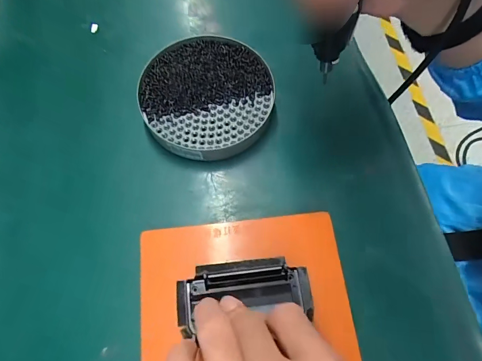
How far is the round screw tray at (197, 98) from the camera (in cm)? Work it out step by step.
Edges: (137, 98), (275, 98)
Physical size ≈ 12.1 cm
Apparent size = 275 - 137 = 138 px
Focal length ≈ 340 px
Depth = focal length · physical size / apparent size = 340 · 12.1 / 138 = 29.8 cm
